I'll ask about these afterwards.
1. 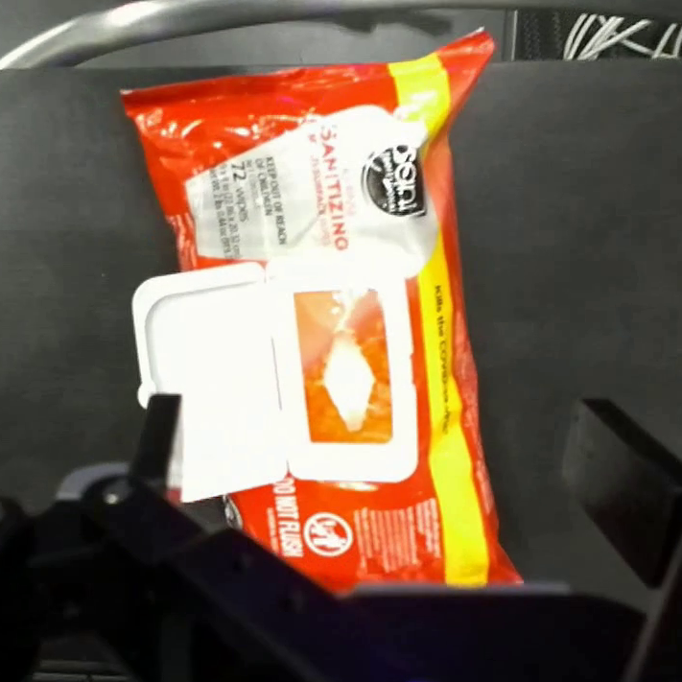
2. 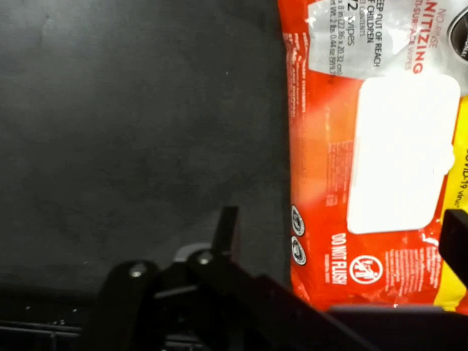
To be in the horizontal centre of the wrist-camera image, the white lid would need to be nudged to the left.
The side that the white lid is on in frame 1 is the left.
